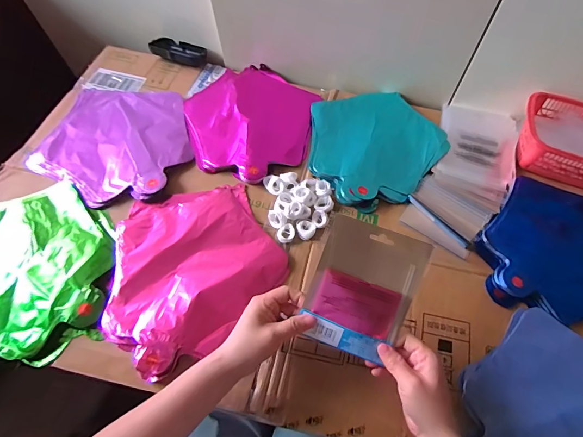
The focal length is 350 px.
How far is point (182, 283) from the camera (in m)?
0.481
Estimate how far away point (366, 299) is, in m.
0.391
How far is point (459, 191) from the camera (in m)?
0.600
